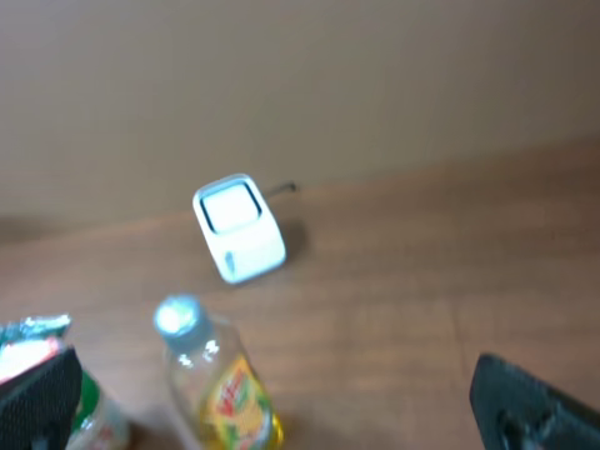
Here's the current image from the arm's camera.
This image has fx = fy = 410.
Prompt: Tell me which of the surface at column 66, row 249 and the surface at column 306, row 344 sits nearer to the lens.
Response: For the surface at column 66, row 249 versus the surface at column 306, row 344, closer to the camera is the surface at column 306, row 344.

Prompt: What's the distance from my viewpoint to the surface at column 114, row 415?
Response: The surface at column 114, row 415 sits 34.6 cm from the camera.

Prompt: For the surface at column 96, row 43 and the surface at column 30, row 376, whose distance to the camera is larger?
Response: Comparing the surface at column 96, row 43 with the surface at column 30, row 376, the object at greater depth is the surface at column 96, row 43.

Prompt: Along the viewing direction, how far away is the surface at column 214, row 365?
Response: The camera sees the surface at column 214, row 365 at a depth of 26.7 cm.

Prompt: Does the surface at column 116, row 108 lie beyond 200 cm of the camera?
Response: No.

